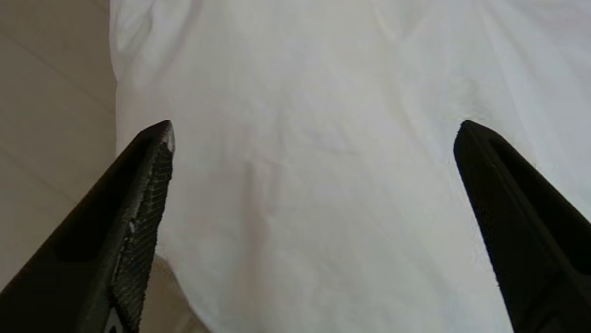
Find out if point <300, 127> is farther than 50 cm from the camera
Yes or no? no
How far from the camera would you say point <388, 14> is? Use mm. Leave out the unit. 343
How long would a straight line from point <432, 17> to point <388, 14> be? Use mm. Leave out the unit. 35
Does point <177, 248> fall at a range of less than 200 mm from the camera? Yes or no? no
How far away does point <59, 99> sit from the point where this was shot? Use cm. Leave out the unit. 87.1
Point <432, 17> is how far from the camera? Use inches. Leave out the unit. 13.6
